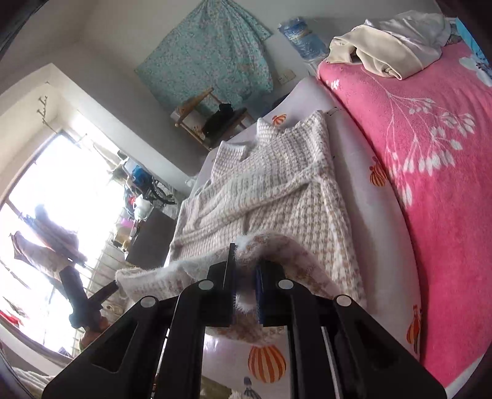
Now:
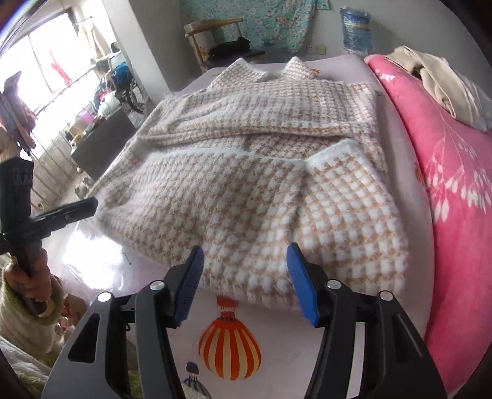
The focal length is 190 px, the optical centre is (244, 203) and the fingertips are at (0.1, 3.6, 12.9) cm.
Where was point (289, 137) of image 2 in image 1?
[271, 203]
